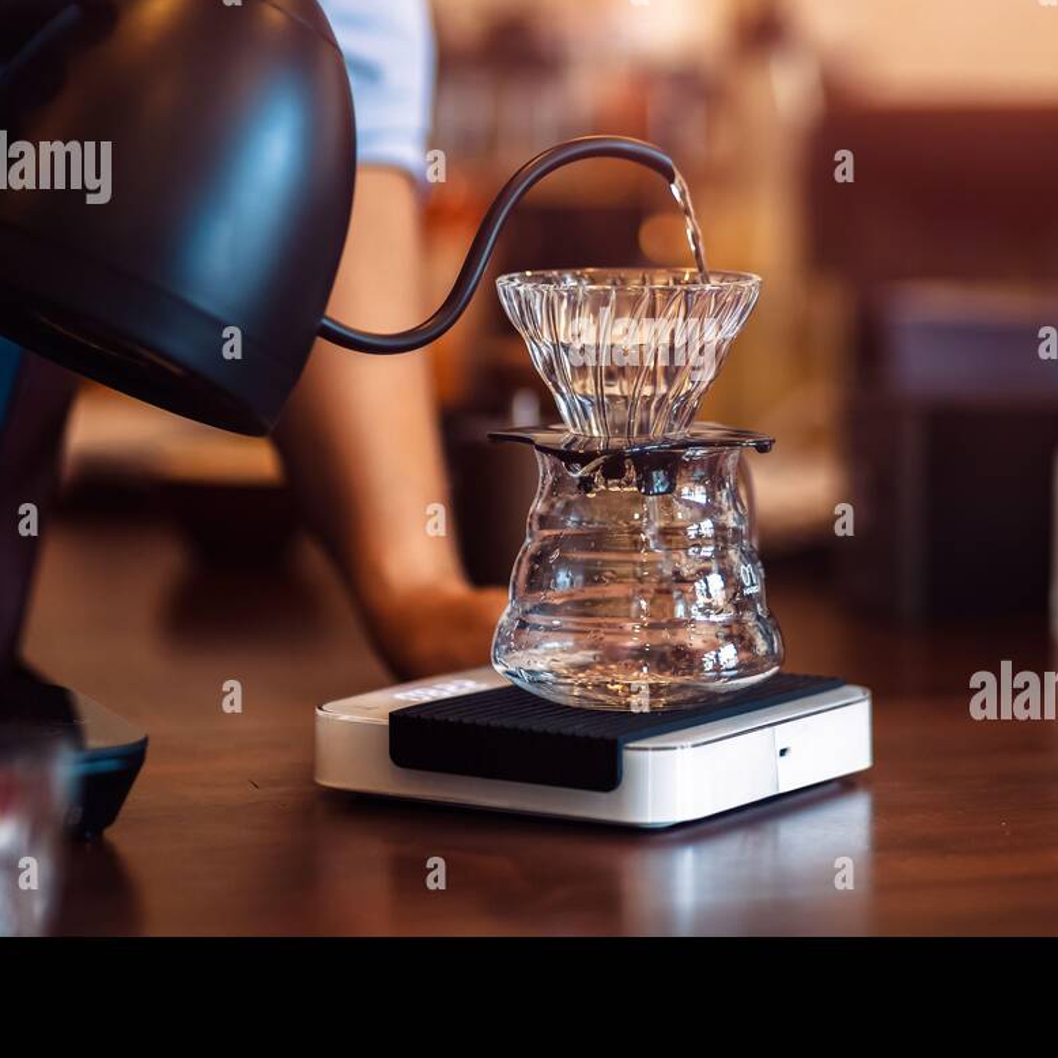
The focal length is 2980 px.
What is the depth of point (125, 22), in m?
1.01
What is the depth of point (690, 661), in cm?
109.9
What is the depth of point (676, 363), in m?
1.11
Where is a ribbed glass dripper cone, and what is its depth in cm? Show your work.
Position in the image: (628, 342)
Opposite edges: (525, 342), (732, 342)
Span in pixels = 732 − 525 = 207 px
Real span ≈ 7.7 cm
Depth = focal length × real span / span in pixels = 2980 × 7.7 / 207 = 110.9 cm
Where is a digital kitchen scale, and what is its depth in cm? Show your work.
Position in the image: (593, 747)
Opposite edges: (317, 747), (869, 747)
Span in pixels = 869 − 317 = 552 px
Real span ≈ 19.9 cm
Depth = focal length × real span / span in pixels = 2980 × 19.9 / 552 = 107.4 cm
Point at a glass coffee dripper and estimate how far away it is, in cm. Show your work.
Position in the image: (635, 497)
Opposite edges: (628, 269), (642, 709)
Span in pixels = √((642 − 628)² + (709 − 269)²) = 440 px
Real span ≈ 16.3 cm
Depth = focal length × real span / span in pixels = 2980 × 16.3 / 440 = 110.4 cm
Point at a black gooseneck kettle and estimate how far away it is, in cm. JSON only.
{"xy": [177, 181], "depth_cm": 98.8}
